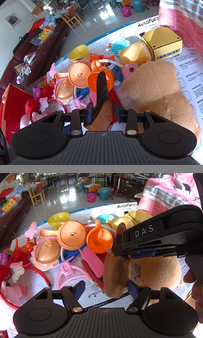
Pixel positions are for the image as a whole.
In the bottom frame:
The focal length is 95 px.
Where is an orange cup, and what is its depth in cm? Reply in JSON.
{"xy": [99, 241], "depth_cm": 24.8}
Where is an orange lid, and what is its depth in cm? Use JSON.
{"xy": [71, 235], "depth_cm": 24.9}
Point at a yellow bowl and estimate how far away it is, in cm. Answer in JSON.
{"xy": [59, 219], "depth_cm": 35.0}
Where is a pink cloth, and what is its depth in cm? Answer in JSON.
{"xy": [164, 192], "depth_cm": 26.4}
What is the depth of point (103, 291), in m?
0.226
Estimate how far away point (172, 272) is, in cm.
16.9
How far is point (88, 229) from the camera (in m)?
0.270
